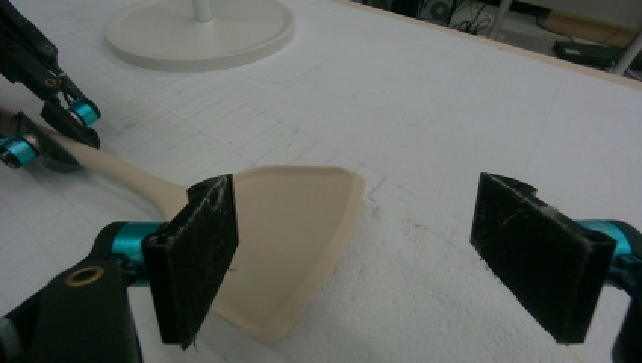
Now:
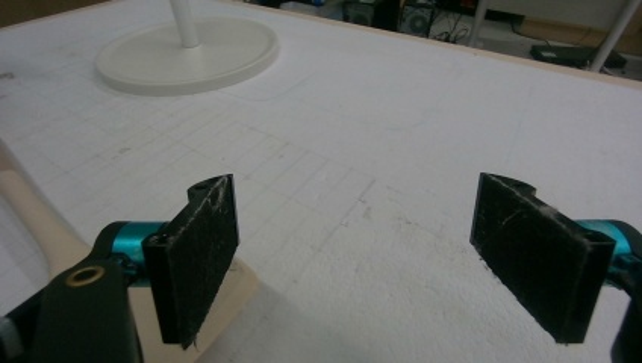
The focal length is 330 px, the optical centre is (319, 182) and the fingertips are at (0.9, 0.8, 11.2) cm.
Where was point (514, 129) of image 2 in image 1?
[536, 132]
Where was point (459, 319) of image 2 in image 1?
[464, 334]
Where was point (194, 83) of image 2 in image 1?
[205, 60]
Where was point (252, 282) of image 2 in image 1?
[253, 279]
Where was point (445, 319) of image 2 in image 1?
[450, 333]
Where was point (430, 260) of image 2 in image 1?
[438, 268]
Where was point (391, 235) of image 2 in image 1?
[399, 237]
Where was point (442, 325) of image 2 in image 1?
[446, 339]
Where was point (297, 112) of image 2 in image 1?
[310, 99]
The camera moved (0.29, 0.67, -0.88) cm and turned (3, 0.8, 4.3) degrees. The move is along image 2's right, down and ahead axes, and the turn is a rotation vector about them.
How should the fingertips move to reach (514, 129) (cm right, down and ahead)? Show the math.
Same point in image 1: (536, 132)
Lens distortion: small
Corrected for the turn = (536, 132) rotated by (-3, -0.8, -4.3) degrees = (524, 134)
Disparity in x = 524 - 514 = 10 px
Pixels from centre = 524 - 319 = 205 px
Depth = (focal length * move right - pixels from centre * move ahead) / disparity = (330 * 0.29 - 205 * (-0.88)) / 10 = (95.7 - (-180.4)) / 10 = 276.1 / 10 = 27.6 cm
Right of the camera = (x - centre x) * depth / focal length = (514 - 319) * 27.6 / 330 = 16.3 cm
Down from the camera = (y - centre y) * depth / focal length = (129 - 182) * 27.6 / 330 = -4.4 cm
Offset = (right, down, depth) - fingertips = (16.3, -4.4, 27.6) - (0.9, 0.8, 11.2) = (15.4, -5.2, 16.4) cm
Between the fingers? no
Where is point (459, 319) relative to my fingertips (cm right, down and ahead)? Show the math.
Same point in image 1: (464, 334)
Lens distortion: small
Corrected for the turn = (464, 334) rotated by (-3, -0.8, -4.3) degrees = (474, 343)
Disparity in y = 343 - 319 = 24 px
Pixels from centre = 343 - 182 = 161 px
Depth = (focal length * move down - pixels from centre * move ahead) / disparity = (330 * 0.67 - 161 * (-0.88)) / 24 = (221.1 - (-141.68)) / 24 = 362.78 / 24 = 15.1 cm
Right of the camera ≈ 6.5 cm
Down from the camera ≈ 6.4 cm
Offset = (right, down, depth) - fingertips = (6.5, 6.4, 15.1) - (0.9, 0.8, 11.2) = (5.6, 5.6, 3.9) cm
Between the fingers? no
